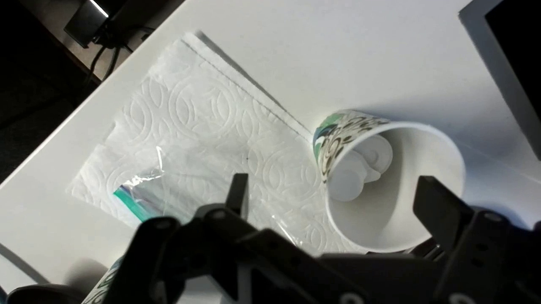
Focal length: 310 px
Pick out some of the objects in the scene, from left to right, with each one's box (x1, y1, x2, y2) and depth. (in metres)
black electronic device: [64, 0, 168, 48]; 1.041 m
white paper towel: [68, 34, 361, 254]; 0.281 m
clear plastic bag: [114, 147, 318, 254]; 0.298 m
patterned paper cup: [313, 110, 465, 252]; 0.232 m
white plastic lid: [328, 150, 380, 202]; 0.221 m
white plastic lid: [354, 135, 393, 174]; 0.244 m
black monitor: [459, 0, 541, 159]; 0.272 m

